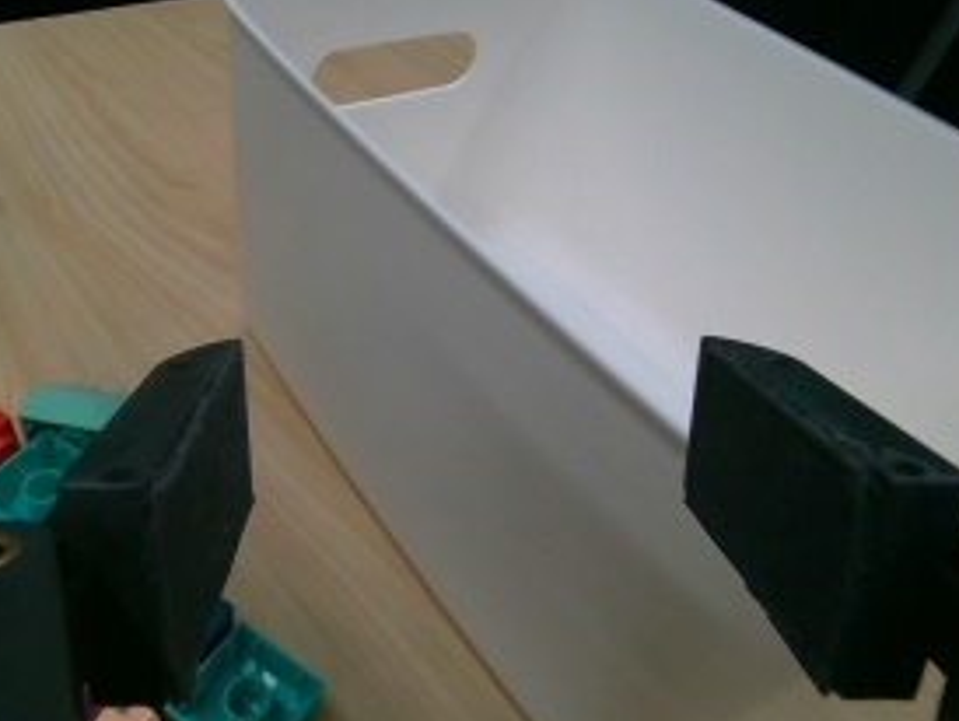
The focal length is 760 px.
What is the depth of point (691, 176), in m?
0.315
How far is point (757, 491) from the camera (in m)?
0.083
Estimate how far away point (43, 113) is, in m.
0.428
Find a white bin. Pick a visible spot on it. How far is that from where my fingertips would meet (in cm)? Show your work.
Where the fingertips would meet: at (464, 380), depth ≈ 11.2 cm
White bin: at (656, 187), depth ≈ 32.9 cm
Forward = object depth − fingertip depth = 32.9 − 11.2 = 21.7 cm
Right of the fingertips ≈ 10.0 cm
Down from the fingertips ≈ -7.1 cm
Distance = √(forward² + right² + down²) = √(21.7² + 10.0² + (-7.1)²) = 24.9 cm
